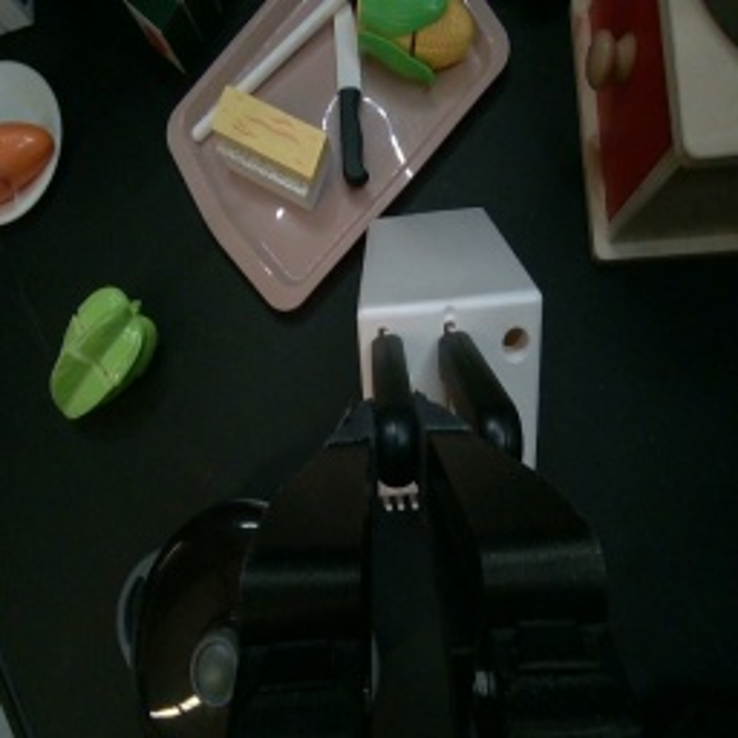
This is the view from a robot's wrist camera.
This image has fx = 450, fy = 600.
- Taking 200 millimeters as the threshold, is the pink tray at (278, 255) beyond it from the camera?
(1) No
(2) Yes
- (2)
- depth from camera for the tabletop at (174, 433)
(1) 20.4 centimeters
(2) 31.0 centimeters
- (2)
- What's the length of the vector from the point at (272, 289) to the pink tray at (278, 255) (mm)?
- 19 millimeters
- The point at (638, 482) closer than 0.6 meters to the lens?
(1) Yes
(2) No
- (1)
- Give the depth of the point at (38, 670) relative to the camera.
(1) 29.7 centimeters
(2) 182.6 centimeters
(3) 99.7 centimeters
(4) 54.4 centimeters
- (1)
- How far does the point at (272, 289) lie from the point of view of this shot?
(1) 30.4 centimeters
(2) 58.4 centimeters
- (1)
